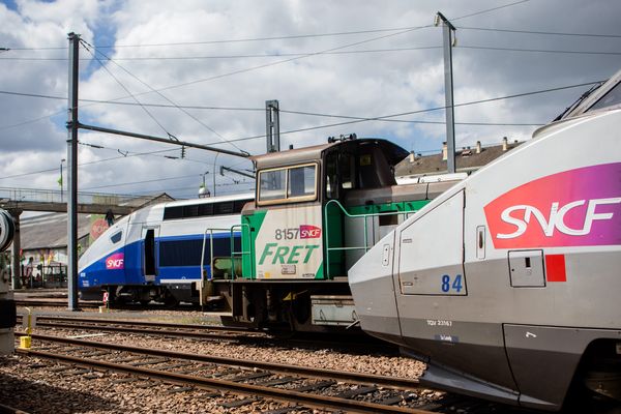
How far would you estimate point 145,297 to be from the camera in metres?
20.4

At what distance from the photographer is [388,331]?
16.3ft

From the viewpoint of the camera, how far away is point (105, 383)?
768 centimetres

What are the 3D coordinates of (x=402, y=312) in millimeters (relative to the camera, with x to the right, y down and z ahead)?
(752, 863, 4777)

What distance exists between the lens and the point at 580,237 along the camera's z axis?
357 centimetres

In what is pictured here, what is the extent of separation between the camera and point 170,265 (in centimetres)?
1919

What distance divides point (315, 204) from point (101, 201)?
41296 millimetres

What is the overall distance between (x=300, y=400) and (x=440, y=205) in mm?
2985

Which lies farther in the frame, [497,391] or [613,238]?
[497,391]

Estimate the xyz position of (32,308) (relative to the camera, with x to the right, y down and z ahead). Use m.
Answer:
(-10.26, 3.77, 21.48)

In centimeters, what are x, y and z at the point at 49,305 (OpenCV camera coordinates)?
(-1040, 393, 2314)

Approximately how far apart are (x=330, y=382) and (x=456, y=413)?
2.01 metres

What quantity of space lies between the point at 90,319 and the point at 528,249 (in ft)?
51.7

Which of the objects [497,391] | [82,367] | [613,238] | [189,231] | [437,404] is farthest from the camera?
[189,231]

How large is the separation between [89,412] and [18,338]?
7218 mm

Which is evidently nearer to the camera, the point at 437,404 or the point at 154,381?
the point at 437,404

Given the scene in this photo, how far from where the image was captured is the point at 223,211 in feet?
58.7

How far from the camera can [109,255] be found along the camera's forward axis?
20.9 metres

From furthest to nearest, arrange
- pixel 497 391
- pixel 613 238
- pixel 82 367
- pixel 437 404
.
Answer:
pixel 82 367, pixel 437 404, pixel 497 391, pixel 613 238

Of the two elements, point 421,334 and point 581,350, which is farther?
point 421,334

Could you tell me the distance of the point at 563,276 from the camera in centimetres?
363

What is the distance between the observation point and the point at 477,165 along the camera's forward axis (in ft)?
179

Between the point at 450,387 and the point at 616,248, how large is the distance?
1.86 meters
